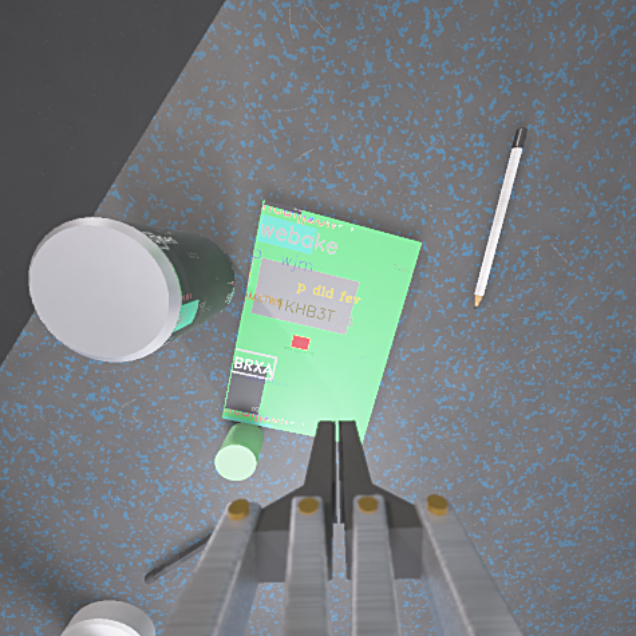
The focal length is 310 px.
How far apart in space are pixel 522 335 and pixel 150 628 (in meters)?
0.494

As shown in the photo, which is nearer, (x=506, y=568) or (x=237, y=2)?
(x=237, y=2)

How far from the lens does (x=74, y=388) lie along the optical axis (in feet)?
0.953

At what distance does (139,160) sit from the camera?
252 millimetres

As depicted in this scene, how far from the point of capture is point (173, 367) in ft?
0.935

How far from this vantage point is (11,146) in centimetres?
112.5

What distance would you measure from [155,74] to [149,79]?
2.8 centimetres

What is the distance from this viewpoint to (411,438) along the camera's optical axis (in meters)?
0.296

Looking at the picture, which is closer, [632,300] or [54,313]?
[54,313]

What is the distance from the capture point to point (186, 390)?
28.9 centimetres

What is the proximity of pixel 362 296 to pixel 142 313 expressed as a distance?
0.527 ft

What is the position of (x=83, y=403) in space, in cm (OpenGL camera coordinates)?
(-21.1, -7.9, -29.3)

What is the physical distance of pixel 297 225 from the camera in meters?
0.250

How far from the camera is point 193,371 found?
0.936 feet

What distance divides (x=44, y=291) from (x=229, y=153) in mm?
159

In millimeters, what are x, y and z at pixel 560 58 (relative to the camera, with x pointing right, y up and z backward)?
(189, 201, -230)

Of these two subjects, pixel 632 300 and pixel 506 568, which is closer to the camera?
pixel 632 300
